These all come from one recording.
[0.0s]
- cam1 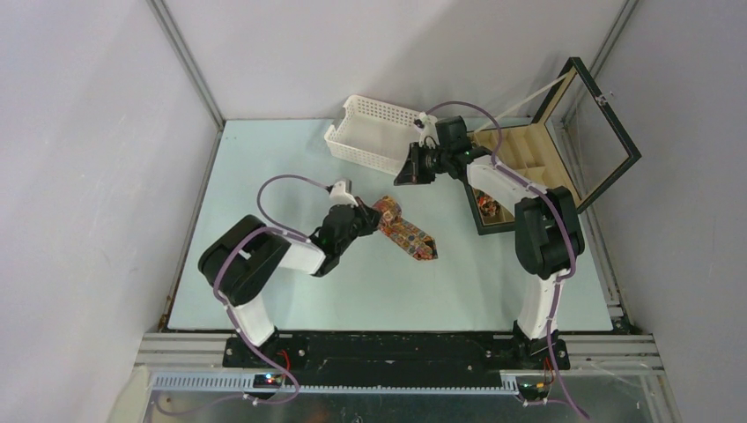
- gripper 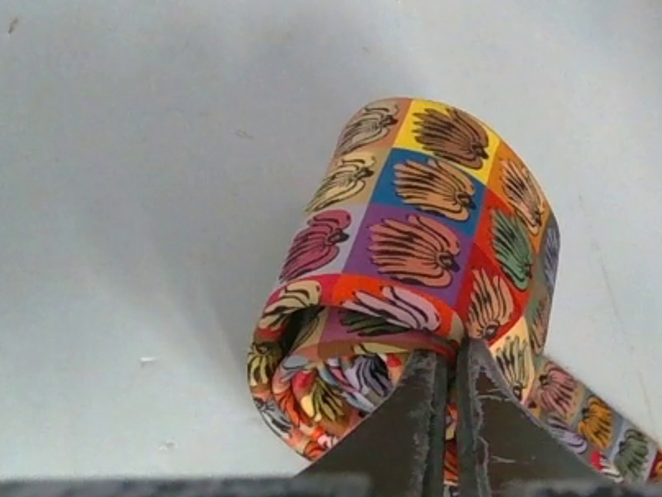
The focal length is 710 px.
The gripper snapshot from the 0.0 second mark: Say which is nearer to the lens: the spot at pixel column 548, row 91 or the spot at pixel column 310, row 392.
the spot at pixel column 310, row 392
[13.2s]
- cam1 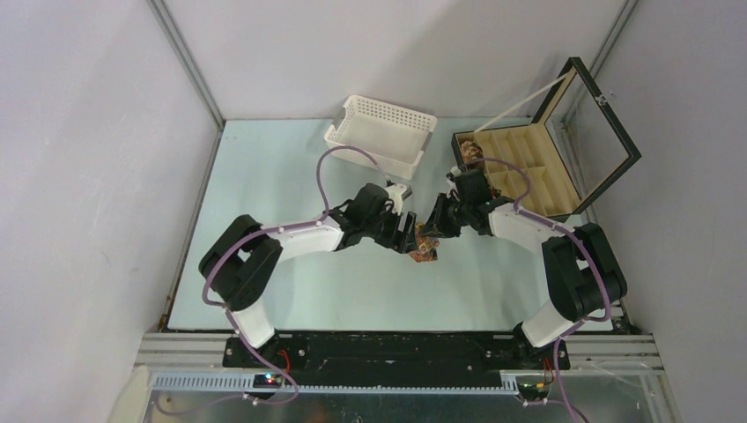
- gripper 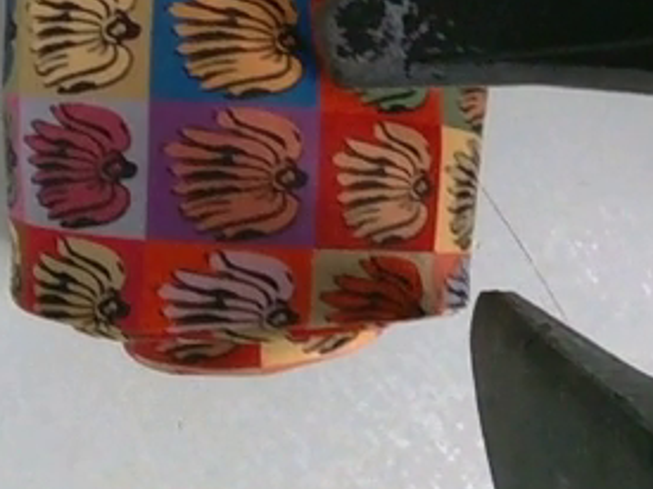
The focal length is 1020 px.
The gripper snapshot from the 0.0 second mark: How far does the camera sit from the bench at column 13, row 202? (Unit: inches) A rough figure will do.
7 inches
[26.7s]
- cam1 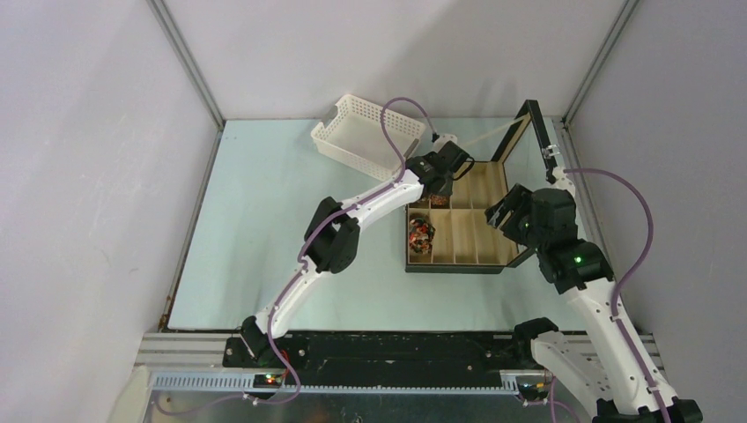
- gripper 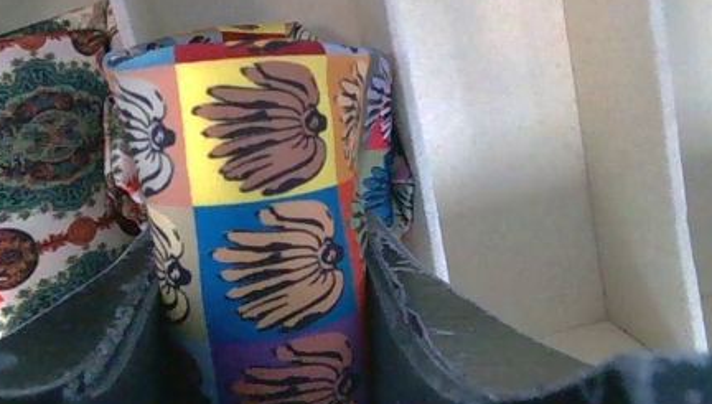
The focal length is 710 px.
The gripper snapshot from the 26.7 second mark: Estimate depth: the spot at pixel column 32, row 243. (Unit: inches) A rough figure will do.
5 inches
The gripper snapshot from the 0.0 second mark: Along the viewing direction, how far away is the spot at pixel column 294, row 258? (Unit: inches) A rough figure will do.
6 inches
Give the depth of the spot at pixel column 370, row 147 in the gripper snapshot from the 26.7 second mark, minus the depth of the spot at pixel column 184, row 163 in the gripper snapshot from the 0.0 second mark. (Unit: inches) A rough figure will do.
-2 inches
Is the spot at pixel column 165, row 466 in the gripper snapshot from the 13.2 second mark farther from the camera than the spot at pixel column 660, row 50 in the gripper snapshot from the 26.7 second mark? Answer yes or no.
yes
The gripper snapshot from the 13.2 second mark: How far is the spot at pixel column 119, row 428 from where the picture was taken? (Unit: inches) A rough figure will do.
8 inches
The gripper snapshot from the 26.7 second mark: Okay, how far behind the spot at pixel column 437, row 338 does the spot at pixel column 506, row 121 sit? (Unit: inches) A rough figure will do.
5 inches
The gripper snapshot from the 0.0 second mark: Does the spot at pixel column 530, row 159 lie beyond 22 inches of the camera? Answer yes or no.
no
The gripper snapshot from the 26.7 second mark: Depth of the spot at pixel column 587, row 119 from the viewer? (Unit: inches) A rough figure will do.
8 inches
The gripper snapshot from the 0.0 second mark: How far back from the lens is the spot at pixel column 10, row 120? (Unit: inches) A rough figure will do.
7 inches
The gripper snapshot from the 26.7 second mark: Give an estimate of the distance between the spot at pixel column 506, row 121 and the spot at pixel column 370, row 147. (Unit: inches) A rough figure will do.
3 inches
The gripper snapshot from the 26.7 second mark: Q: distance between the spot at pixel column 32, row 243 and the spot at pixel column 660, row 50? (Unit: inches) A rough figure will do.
5 inches
